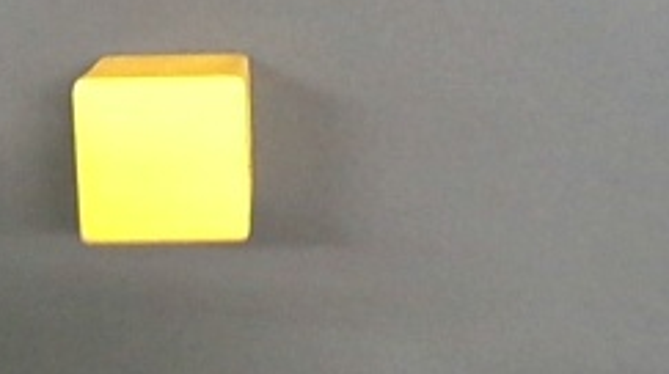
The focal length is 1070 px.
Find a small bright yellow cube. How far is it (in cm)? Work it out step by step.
Location: (161, 119)
Opposite edges: (75, 149), (251, 149)
Span in pixels = 251 - 75 = 176 px
Real span ~ 4.8 cm
Distance from the camera = focal length * real span / span in pixels = 1070 * 4.8 / 176 = 29.2 cm
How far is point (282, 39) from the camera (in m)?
0.35
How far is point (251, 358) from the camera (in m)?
0.36
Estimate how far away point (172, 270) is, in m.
0.36
